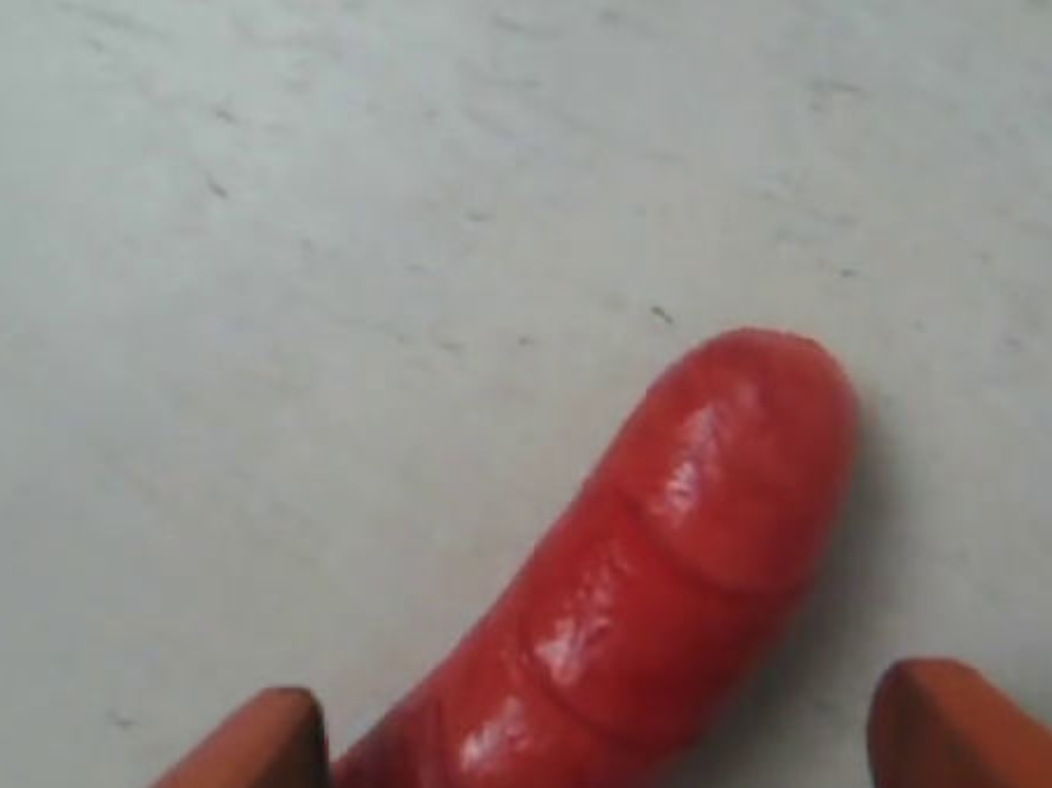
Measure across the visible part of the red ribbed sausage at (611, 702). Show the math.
Actual size ~ 2.6 cm
Edges: (495, 605), (678, 757)
Apparent size = sqrt((678 - 495)**2 + (757 - 605)**2) = 238 px
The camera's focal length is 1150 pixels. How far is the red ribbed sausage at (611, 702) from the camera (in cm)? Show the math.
Depth = focal length * actual size / apparent size = 1150 * 2.6 / 238 = 12.6 cm
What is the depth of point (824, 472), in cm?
12.3
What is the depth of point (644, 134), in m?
0.145
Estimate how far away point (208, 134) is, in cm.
14.9
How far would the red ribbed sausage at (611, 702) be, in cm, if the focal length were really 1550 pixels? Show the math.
Depth = focal length * actual size / apparent size = 1550 * 2.6 / 238 = 16.9 cm
